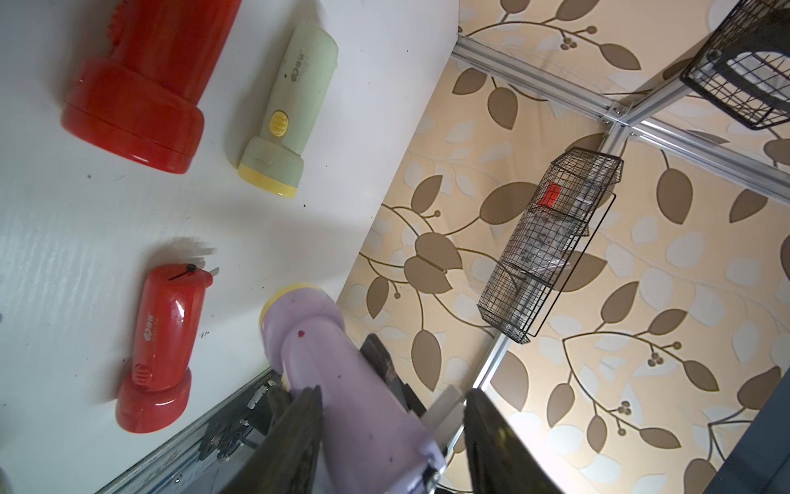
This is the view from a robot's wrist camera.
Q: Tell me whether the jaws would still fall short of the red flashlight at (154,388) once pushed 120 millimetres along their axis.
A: No
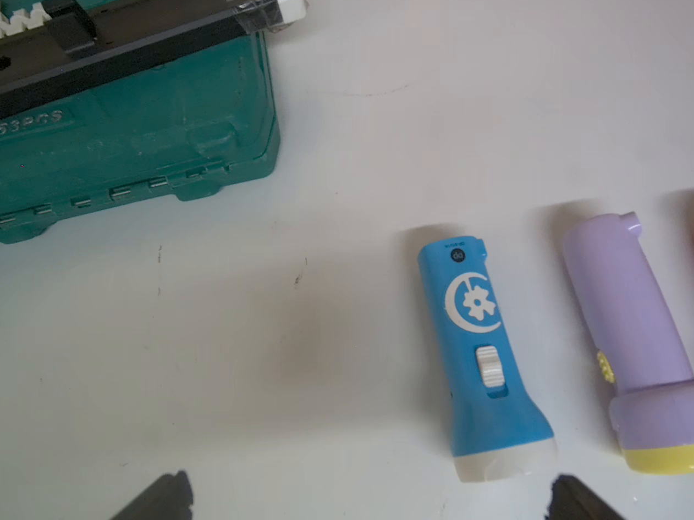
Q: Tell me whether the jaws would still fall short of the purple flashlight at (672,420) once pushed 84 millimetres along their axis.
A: No
